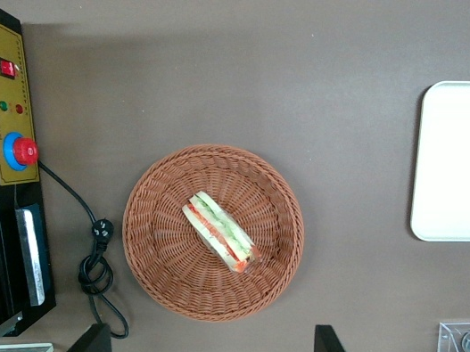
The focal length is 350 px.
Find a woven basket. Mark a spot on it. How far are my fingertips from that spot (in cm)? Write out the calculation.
Where the fingertips would meet: pixel (215, 329), depth ≈ 16.3 cm
Woven basket: pixel (174, 266), depth ≈ 61.2 cm
Ahead = object depth − fingertip depth = 61.2 − 16.3 = 44.9 cm
Right of the fingertips ≈ -10.7 cm
Down from the fingertips ≈ 3.3 cm
Distance = √(ahead² + right² + down²) = √(44.9² + (-10.7)² + 3.3²) = 46.3 cm
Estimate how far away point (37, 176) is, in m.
0.574
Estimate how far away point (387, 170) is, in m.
0.588
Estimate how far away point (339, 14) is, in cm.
54.6
